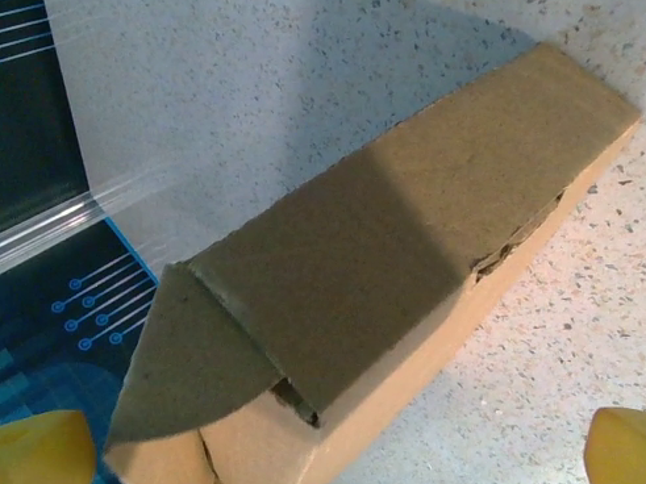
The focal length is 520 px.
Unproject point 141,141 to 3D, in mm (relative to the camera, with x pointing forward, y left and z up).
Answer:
(511, 179, 99)

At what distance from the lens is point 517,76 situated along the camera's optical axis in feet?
0.51

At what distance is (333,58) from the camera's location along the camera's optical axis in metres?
0.25

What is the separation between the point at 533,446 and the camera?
0.29 meters

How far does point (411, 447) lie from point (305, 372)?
0.36 metres

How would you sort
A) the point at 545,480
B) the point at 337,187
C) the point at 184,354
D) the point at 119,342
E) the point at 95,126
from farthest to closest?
the point at 119,342, the point at 95,126, the point at 545,480, the point at 337,187, the point at 184,354

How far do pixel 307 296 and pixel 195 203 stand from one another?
40.2 cm

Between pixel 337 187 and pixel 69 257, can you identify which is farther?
pixel 69 257

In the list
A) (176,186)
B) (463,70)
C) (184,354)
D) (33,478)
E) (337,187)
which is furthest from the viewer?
(176,186)

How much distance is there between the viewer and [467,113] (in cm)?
14.1

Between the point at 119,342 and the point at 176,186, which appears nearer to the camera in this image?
the point at 176,186

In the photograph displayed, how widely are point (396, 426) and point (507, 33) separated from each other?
1.060 ft

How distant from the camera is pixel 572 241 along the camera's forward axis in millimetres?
201

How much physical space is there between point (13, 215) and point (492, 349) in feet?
2.46

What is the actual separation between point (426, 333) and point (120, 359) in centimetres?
74.9

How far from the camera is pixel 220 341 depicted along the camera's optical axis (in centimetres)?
9.9

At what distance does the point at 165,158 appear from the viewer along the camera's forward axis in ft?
1.59

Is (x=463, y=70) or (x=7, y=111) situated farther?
(x=7, y=111)

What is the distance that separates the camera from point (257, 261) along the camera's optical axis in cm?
10.7

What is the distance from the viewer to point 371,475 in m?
0.52

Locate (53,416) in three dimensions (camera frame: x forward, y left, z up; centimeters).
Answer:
(8.7, 4.6, -3.0)

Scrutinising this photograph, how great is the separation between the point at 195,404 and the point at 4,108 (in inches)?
25.85

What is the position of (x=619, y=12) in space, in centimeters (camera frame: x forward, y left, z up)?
(14.9, -8.7, 6.7)
